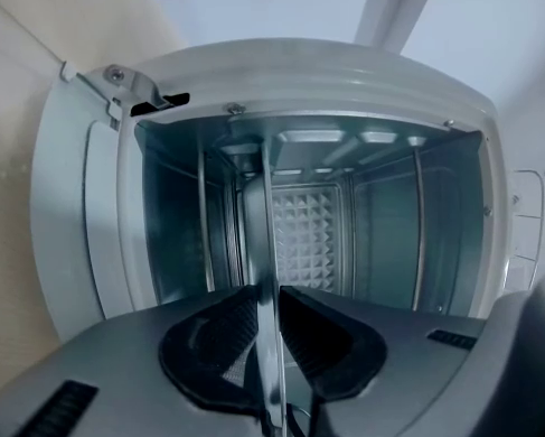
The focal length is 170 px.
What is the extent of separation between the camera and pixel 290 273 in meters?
0.326

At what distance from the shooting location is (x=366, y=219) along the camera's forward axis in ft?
0.875

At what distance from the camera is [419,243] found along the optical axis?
0.141m

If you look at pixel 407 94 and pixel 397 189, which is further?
pixel 397 189

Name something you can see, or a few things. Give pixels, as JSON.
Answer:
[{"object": "thin metal baking tray", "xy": [266, 215]}]

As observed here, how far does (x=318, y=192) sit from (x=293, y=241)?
0.345ft

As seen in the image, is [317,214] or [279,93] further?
[317,214]

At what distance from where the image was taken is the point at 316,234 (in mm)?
324

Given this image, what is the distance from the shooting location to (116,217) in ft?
0.164

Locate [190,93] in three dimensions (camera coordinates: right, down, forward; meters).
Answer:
(-0.038, -0.057, 0.060)

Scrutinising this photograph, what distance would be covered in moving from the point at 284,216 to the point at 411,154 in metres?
0.221

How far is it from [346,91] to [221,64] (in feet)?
0.189

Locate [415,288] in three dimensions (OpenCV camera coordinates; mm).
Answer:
(150, 78, 143)

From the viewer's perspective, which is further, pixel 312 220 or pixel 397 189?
pixel 312 220

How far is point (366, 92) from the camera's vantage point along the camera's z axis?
58mm

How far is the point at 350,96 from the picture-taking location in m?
0.060

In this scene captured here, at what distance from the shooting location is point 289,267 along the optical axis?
1.065 feet

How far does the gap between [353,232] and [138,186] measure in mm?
331
